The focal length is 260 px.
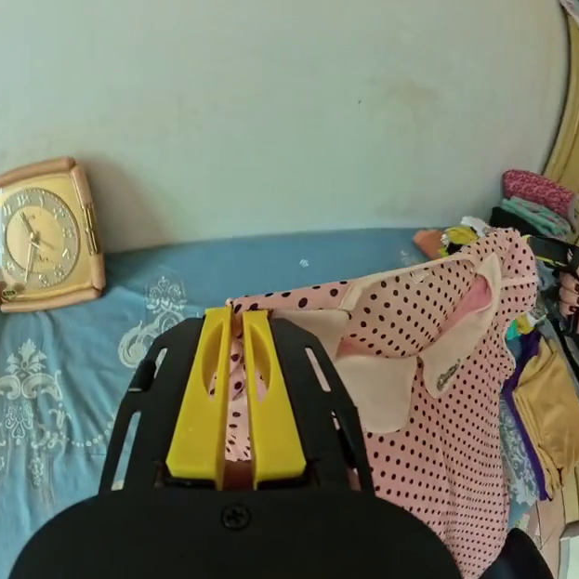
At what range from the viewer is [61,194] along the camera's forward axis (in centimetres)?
41.7

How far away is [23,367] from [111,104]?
0.607m

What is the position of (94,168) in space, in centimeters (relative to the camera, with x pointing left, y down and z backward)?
(42.8, -29.7, -46.0)

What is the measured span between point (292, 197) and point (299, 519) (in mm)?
754

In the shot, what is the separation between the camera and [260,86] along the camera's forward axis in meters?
0.491

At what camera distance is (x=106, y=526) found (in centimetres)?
3.0

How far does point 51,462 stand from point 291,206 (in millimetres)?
842

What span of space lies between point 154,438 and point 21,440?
0.553 metres

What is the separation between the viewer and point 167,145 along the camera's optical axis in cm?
50.6

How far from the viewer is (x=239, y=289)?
23.99 inches

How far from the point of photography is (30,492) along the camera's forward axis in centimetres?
20.6

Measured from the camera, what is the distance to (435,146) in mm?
764

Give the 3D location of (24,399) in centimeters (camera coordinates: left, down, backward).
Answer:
(52.8, 21.2, -31.3)

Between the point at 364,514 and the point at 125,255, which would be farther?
the point at 125,255

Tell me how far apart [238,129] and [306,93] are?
0.608ft

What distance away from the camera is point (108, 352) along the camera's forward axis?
43.8 cm

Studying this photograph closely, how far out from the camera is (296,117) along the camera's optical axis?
0.571 meters

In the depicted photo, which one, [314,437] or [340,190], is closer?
[314,437]

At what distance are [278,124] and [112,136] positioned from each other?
378 millimetres

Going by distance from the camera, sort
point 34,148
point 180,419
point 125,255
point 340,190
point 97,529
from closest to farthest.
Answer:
point 97,529 < point 180,419 < point 34,148 < point 125,255 < point 340,190

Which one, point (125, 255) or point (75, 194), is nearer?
point (75, 194)

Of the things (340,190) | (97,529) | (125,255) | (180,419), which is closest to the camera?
(97,529)

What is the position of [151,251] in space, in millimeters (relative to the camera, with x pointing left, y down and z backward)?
(374, -114, -656)
